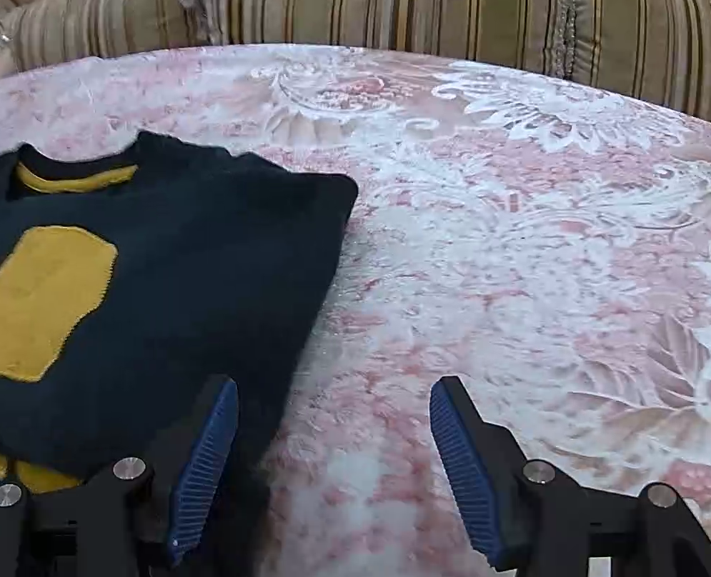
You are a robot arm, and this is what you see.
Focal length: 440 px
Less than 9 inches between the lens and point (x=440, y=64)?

no

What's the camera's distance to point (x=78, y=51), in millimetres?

599

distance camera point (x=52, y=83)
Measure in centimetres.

36.5

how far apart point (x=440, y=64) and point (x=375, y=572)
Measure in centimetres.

32.4

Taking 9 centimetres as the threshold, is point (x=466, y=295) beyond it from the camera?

yes

